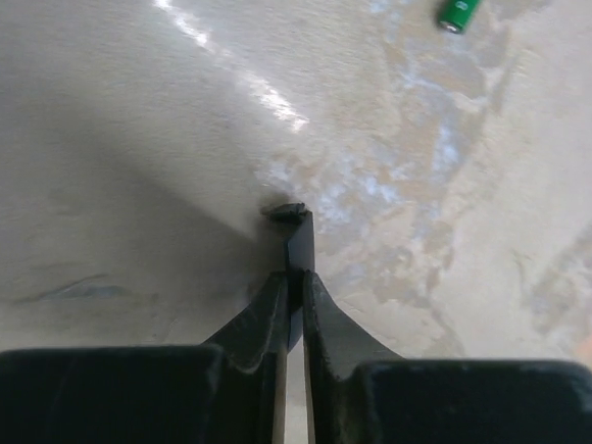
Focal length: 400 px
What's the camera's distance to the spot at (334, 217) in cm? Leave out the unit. 16.1
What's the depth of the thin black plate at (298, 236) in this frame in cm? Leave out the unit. 14.5
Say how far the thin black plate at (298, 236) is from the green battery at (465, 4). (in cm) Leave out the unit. 9.7
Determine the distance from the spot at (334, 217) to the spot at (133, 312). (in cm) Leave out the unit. 8.3
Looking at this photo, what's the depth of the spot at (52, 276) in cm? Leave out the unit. 12.4
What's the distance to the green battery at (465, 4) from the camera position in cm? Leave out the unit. 13.6
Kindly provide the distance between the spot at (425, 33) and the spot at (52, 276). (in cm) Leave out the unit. 15.0
